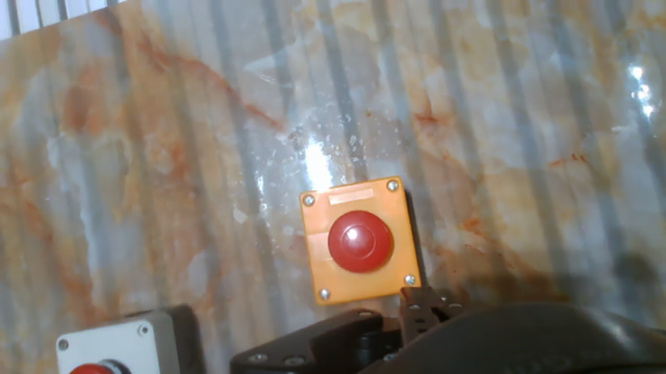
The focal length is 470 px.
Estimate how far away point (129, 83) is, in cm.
40.7
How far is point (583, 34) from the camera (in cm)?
37.8
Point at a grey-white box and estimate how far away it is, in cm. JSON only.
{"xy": [119, 348], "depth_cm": 32.1}
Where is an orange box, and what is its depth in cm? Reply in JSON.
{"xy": [360, 242], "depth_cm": 29.7}
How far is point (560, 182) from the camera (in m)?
0.371
